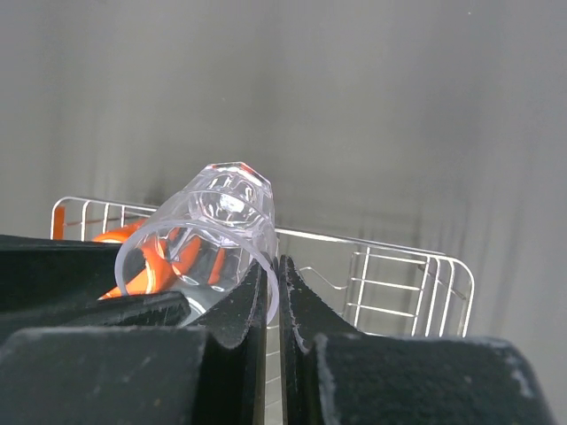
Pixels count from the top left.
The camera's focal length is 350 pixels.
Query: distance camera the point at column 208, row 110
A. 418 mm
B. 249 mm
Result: A
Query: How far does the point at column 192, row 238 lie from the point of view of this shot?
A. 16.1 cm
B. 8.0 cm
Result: A
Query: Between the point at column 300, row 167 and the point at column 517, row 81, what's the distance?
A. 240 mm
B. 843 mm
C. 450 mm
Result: A
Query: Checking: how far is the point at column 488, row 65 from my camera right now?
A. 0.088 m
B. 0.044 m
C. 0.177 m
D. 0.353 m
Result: D
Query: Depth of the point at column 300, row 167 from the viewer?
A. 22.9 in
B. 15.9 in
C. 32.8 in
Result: B
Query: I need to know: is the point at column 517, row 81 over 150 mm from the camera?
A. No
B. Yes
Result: B
